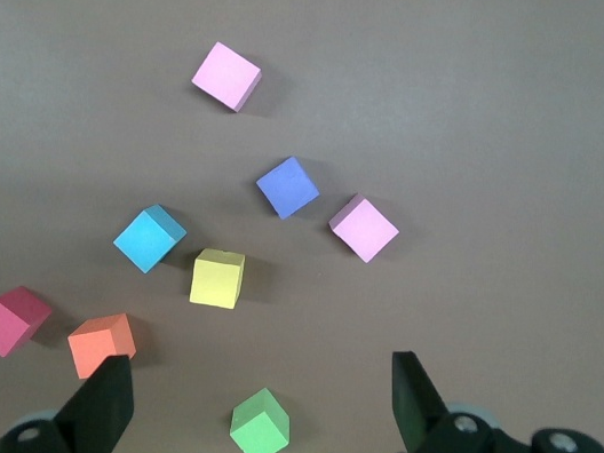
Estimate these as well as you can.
<question>To remove the light blue block at pixel x=153, y=232 from the shot by discarding one half, left or right, which half goes?</question>
<answer>left</answer>
<question>If you slide a sheet of paper down over the printed photo from its top edge, which of the green cube at pixel x=260, y=423 or the light blue block at pixel x=153, y=232 gets hidden first?</question>
<answer>the light blue block</answer>
<question>From the camera's view, a person staring at the green cube at pixel x=260, y=423 hears 'look at the light blue block at pixel x=153, y=232'. Which way do they turn, right or left?</question>
<answer>left</answer>
<question>In the camera image, which way does the gripper travel when it goes straight from the orange block at pixel x=102, y=338 over to the green cube at pixel x=260, y=423: left or right?</question>
<answer>right</answer>
